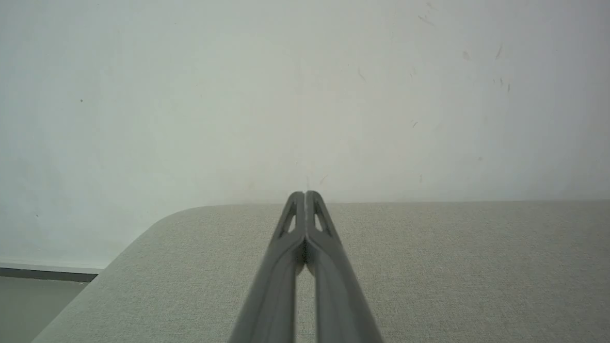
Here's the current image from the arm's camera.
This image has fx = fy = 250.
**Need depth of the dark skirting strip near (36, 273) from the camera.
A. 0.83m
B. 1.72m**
A.

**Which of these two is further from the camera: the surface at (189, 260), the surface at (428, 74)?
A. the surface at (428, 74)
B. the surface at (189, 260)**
A.

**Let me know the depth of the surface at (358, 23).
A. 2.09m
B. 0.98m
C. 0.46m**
C.

